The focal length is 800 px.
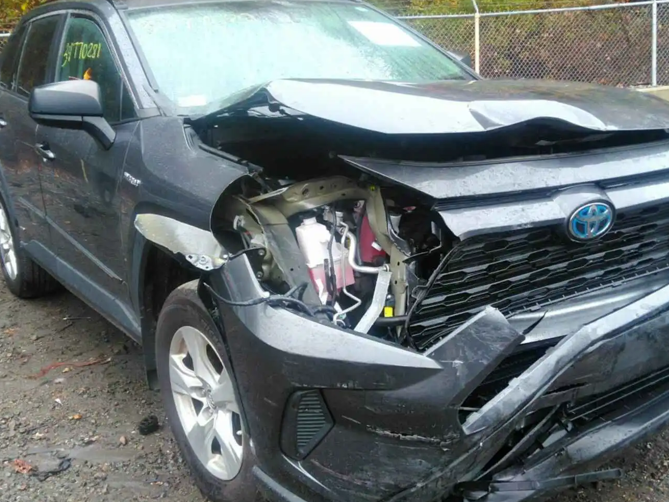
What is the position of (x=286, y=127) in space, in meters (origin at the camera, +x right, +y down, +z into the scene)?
(-0.16, -0.41, 2.63)

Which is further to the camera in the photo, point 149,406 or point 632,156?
point 149,406

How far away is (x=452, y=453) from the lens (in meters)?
2.21

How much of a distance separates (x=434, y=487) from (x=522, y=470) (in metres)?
0.29

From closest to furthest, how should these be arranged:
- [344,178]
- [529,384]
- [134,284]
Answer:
[529,384], [344,178], [134,284]

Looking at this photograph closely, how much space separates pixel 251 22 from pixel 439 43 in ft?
26.9

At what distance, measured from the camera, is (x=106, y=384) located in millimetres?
4122

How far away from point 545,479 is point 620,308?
0.57m

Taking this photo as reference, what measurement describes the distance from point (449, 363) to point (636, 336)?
65cm

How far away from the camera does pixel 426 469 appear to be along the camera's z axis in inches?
88.1

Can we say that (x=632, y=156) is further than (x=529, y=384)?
Yes

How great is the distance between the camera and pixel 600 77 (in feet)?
40.5

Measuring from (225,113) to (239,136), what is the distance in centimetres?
11

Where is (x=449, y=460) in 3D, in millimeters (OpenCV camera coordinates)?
(315, 576, 2222)

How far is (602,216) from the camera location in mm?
2518

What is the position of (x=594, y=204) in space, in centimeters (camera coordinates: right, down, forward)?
(81, -14, 250)

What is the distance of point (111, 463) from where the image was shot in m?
3.39

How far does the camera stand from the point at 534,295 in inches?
100

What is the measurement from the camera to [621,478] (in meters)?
3.06

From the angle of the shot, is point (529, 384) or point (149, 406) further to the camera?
point (149, 406)

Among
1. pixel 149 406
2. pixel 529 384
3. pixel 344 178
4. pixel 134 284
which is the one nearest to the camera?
pixel 529 384

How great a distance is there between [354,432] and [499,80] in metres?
1.85

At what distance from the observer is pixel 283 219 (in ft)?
8.58
